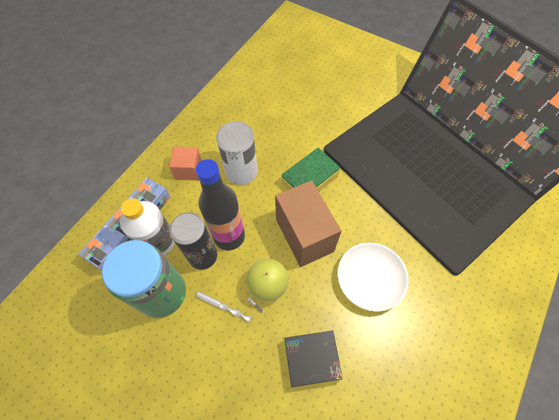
Q: What distance is there between the sponge at (x=311, y=171) and the spot at pixel (x=192, y=245) (centimetres)?
A: 28.1 cm
Q: Report the depth value at the bowl at (x=372, y=276). Use centimetres.
A: 66.0 cm
Q: Measure the bottle at (x=146, y=224) to the bowl at (x=372, y=276), straight line. Use centimetres.
A: 39.4 cm
Q: depth of the bottle at (x=146, y=224)
Use centimetres.
A: 59.2 cm
Q: Depth to the sponge at (x=311, y=171), please. Use centimetres.
A: 72.1 cm
